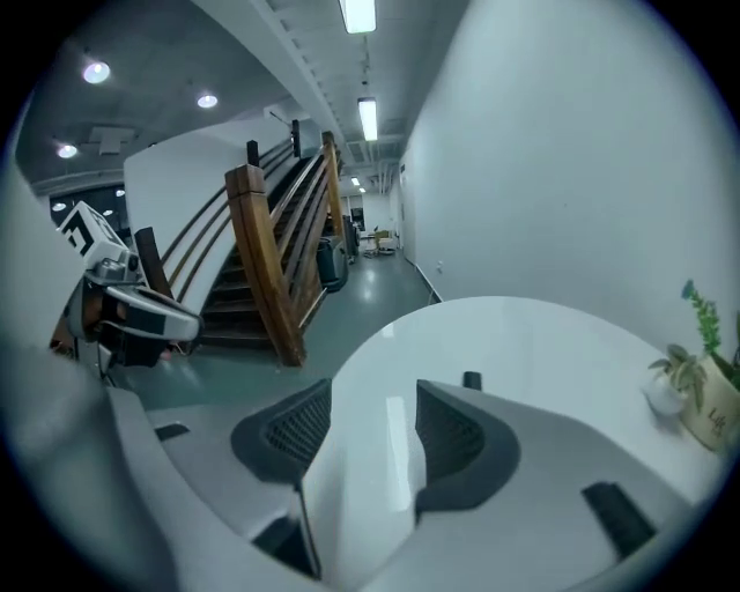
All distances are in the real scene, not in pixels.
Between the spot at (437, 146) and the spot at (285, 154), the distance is 402.1 cm.
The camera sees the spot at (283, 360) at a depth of 115.5 cm.
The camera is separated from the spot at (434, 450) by 8.2 cm.
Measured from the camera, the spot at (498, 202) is 66.3 cm away.
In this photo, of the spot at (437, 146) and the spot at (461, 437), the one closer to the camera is the spot at (461, 437).
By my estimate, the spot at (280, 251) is 108.9 cm from the camera.
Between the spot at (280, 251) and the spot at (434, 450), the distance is 128.0 cm.
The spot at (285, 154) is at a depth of 327.9 cm.
